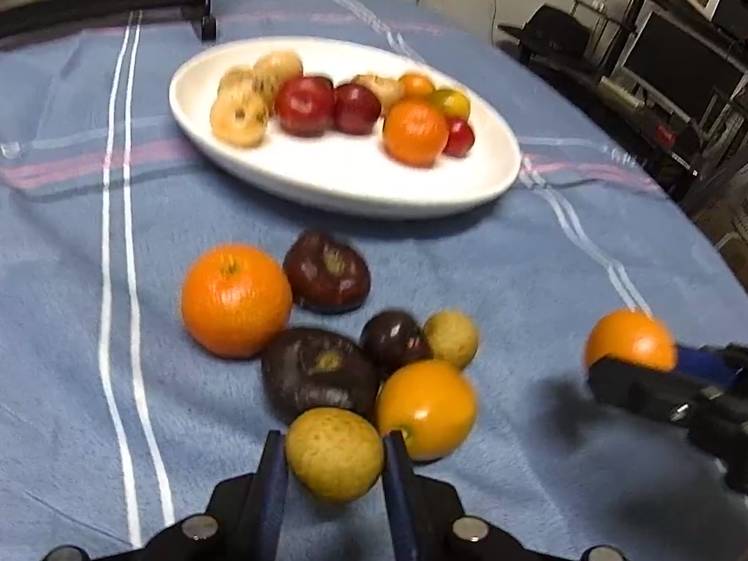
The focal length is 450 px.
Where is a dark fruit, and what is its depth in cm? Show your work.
Pixel: (326, 273)
Edges: (285, 256), (366, 295)
Size in pixels = sqrt((366 - 285)^2 + (295 - 256)^2) = 90 px
Physical size: about 4.2 cm
Distance = focal length * physical size / size in pixels = 450 * 4.2 / 90 = 21.0 cm
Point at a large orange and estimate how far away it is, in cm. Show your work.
Pixel: (236, 294)
Edges: (195, 339), (274, 259)
Size in pixels = sqrt((274 - 195)^2 + (339 - 259)^2) = 112 px
Physical size: about 4.5 cm
Distance = focal length * physical size / size in pixels = 450 * 4.5 / 112 = 18.1 cm
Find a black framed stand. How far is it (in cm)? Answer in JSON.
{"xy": [102, 1], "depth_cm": 37.4}
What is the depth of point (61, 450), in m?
0.147
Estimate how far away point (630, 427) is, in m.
0.201
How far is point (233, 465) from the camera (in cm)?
15.9
